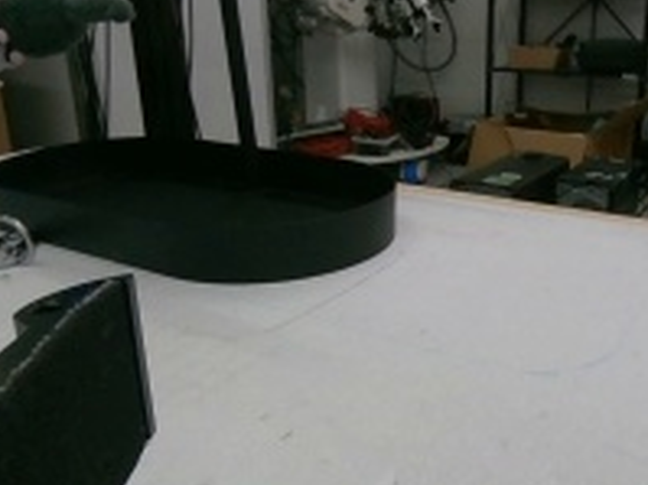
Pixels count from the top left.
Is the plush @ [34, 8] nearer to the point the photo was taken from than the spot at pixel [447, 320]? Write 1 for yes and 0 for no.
0

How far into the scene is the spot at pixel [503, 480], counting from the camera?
201mm

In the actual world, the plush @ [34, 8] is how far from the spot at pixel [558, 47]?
2820mm

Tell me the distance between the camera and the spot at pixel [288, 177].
505mm

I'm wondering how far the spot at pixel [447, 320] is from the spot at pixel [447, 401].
65mm

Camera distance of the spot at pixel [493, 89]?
3234mm

